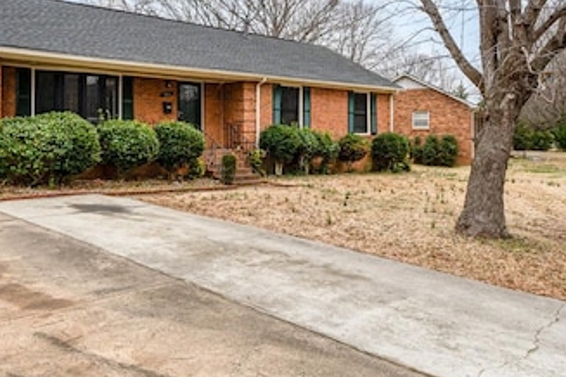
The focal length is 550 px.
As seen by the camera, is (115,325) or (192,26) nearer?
(115,325)

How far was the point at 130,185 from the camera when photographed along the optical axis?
37.7 feet

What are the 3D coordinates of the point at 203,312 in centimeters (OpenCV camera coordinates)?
(-57, 89, 423)

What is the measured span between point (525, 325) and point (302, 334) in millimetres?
1658

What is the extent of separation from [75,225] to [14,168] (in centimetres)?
376

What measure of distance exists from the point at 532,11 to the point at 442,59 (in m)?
1.19

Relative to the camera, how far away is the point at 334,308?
4.37 m

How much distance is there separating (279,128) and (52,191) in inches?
241

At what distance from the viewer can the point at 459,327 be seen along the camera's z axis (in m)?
4.01

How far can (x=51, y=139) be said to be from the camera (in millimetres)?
10220

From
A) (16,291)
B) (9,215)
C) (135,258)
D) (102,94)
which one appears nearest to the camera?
(16,291)

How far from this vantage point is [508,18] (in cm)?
640

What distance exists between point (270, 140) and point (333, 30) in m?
18.6

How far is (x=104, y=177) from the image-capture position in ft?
40.1

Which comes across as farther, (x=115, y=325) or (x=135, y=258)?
(x=135, y=258)

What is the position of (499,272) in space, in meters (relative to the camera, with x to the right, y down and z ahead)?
(2.20, 0.84, 5.54)

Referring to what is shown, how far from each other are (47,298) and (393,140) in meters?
14.2

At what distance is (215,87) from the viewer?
48.1ft

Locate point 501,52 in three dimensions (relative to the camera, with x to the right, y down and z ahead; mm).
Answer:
(2707, -1682, 6475)

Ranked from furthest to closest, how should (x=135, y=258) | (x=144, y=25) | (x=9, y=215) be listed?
1. (x=144, y=25)
2. (x=9, y=215)
3. (x=135, y=258)

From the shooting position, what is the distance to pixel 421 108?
21.5m

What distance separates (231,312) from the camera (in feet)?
13.9
